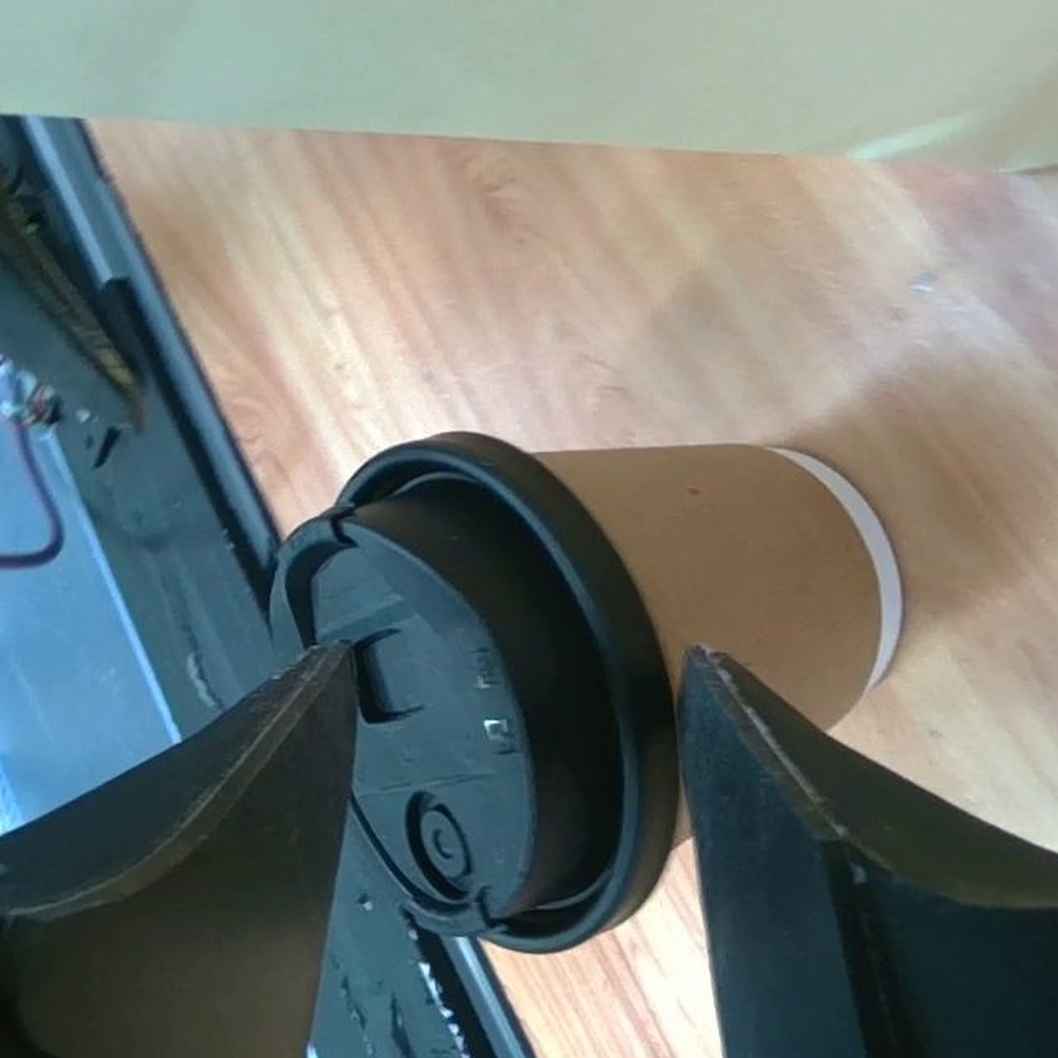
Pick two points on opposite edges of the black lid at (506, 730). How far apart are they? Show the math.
True size ≈ 8.4 cm
Endpoints: (386, 451), (593, 933)
Size in the image = sqrt((593 - 386)^2 + (933 - 451)^2) = 525 px
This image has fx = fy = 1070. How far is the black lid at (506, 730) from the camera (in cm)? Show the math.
Depth = focal length * true size / size in the image = 1070 * 8.4 / 525 = 17.1 cm
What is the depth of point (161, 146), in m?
0.425
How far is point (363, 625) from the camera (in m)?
0.175
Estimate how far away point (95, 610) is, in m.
0.576
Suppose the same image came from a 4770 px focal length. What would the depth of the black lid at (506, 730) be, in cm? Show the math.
Depth = focal length * true size / size in the image = 4770 * 8.4 / 525 = 76.3 cm
